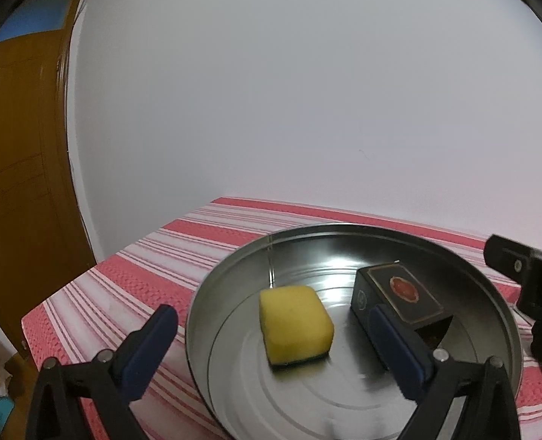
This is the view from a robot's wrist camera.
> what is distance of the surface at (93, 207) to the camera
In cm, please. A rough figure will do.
97
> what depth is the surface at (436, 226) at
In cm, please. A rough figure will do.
45
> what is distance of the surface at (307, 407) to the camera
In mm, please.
130
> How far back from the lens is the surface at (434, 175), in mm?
413
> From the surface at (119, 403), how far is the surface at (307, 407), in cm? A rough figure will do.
15
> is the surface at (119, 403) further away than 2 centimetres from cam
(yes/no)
yes
